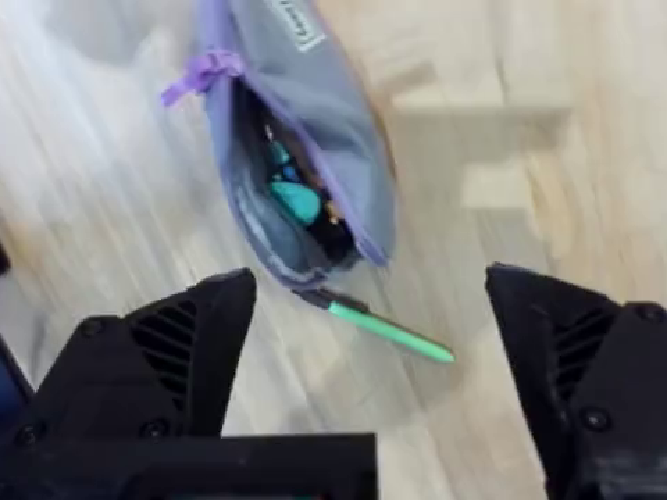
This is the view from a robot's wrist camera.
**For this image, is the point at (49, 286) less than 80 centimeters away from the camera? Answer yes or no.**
Yes.

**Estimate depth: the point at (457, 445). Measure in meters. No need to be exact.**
Roughly 0.45 meters.

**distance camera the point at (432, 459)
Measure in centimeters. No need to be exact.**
Roughly 46 centimeters.

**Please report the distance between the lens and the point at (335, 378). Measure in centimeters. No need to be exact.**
Roughly 44 centimeters.

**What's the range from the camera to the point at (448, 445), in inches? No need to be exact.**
Roughly 18 inches.

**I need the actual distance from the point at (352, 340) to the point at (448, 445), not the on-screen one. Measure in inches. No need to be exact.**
Roughly 5 inches.

